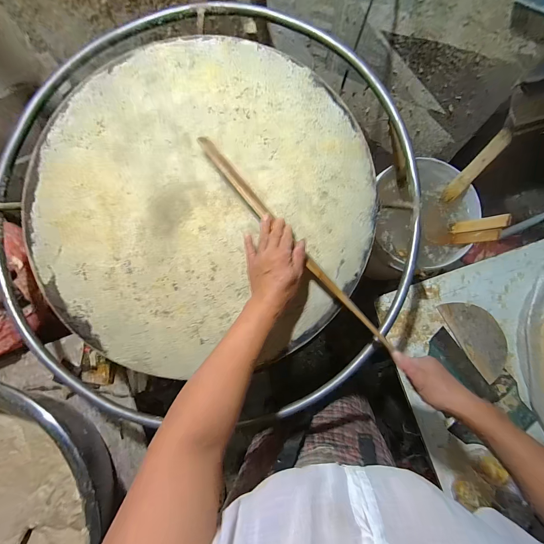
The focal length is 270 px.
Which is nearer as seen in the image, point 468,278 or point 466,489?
point 466,489

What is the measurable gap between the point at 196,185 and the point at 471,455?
2.646 ft

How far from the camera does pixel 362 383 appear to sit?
1.198 meters

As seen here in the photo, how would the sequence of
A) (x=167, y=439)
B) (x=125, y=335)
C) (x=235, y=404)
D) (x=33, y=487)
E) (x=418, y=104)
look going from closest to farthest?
(x=167, y=439)
(x=235, y=404)
(x=125, y=335)
(x=33, y=487)
(x=418, y=104)

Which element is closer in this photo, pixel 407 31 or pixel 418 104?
pixel 407 31

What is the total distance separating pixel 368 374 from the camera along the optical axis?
4.020 feet

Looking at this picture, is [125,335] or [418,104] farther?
[418,104]

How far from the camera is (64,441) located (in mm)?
501

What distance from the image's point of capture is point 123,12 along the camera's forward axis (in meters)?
0.700

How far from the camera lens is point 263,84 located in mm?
557

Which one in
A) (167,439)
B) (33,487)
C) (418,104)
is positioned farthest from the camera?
(418,104)

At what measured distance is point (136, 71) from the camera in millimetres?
576

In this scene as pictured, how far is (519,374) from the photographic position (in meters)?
0.594

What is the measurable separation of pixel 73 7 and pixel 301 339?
0.866 meters

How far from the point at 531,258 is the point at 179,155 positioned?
84.4 centimetres

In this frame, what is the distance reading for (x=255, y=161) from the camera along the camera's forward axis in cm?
53.0

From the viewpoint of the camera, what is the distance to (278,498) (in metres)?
0.238

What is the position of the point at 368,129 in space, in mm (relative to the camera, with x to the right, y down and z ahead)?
(308, -440, 880)

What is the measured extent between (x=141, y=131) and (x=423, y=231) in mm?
694

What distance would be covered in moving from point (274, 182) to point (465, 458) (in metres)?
0.717

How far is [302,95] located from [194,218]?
1.032ft

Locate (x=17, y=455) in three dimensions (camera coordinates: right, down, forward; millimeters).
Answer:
(-552, 404, 604)

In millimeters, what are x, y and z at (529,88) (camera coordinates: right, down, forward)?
(896, -627, 945)
